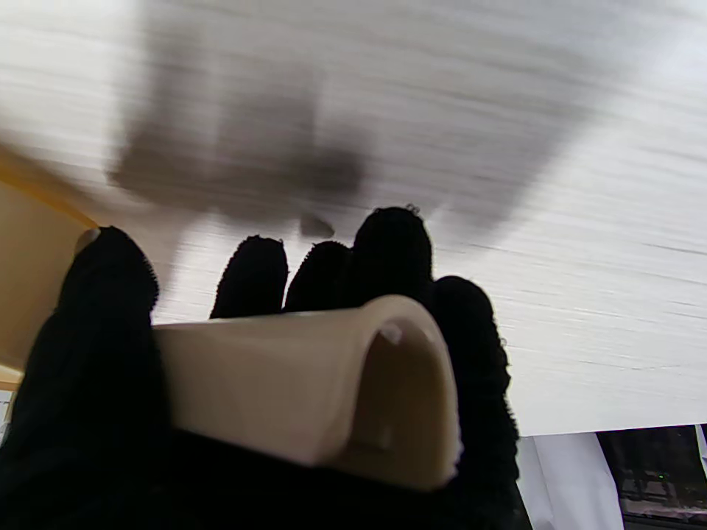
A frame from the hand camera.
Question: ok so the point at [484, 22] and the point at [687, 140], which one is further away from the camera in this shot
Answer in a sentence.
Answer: The point at [687, 140] is the farther one.

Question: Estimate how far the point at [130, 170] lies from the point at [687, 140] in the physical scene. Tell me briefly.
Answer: approx 136 mm

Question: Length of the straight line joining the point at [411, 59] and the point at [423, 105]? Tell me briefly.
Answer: Somewhere around 11 mm.

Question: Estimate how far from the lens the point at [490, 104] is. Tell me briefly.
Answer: Looks like 89 mm.

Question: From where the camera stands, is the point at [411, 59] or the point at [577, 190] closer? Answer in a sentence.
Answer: The point at [411, 59] is closer.

